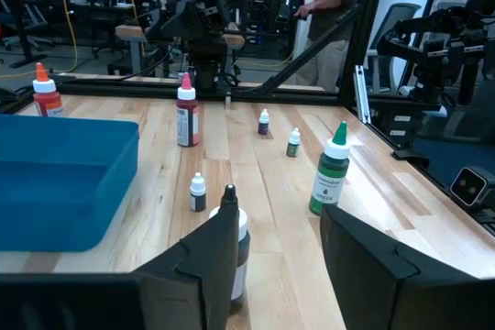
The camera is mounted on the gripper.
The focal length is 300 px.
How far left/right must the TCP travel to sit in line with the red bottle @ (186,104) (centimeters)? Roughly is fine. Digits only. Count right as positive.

-12

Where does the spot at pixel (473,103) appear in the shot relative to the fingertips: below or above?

above

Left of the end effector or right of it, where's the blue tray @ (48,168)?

left

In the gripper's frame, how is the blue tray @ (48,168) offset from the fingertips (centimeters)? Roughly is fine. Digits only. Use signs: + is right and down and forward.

[-30, 8, 29]

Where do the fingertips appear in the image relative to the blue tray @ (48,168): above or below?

below

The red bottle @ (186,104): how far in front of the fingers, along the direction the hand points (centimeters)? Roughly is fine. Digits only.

38

